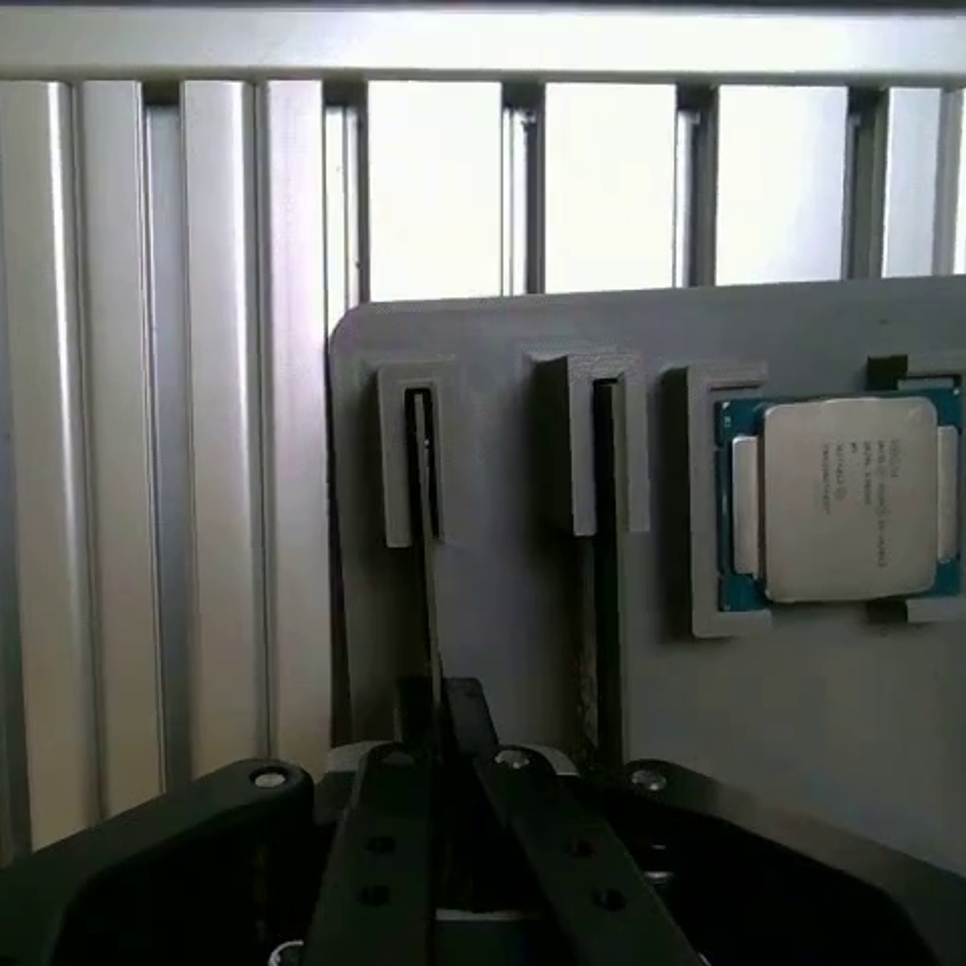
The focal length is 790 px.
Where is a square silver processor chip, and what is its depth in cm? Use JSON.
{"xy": [848, 463], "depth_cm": 16.4}
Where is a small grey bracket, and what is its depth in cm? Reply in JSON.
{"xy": [928, 367], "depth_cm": 16.6}
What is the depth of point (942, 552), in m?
0.169
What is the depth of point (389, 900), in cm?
7.6
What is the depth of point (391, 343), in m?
0.174
